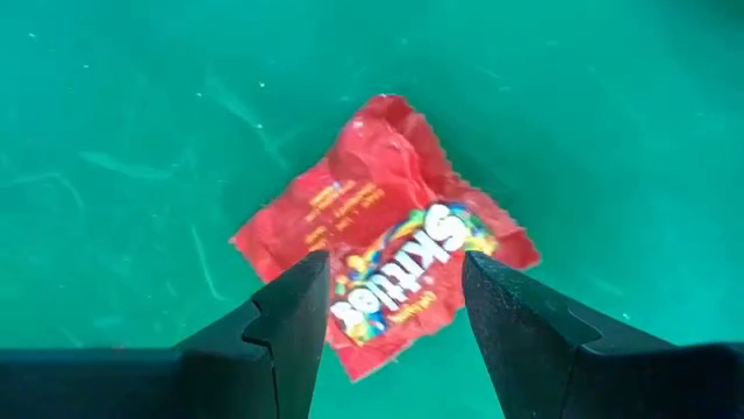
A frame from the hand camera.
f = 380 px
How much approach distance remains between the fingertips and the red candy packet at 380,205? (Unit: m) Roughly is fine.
0.02
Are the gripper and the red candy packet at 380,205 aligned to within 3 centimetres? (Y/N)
Y
